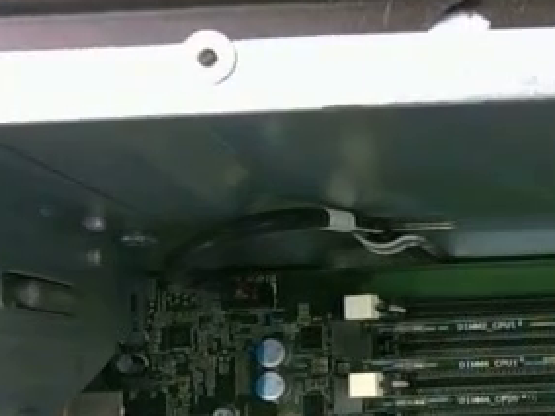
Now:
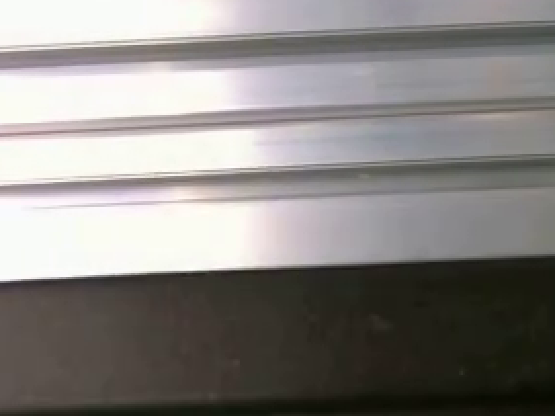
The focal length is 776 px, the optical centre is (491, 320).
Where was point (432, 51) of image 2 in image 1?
out of view
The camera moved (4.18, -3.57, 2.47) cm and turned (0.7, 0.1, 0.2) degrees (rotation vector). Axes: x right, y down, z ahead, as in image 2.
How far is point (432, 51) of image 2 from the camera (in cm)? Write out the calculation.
Match in image 1: out of view, so can't triangulate
Estimated depth ≈ 22.4 cm
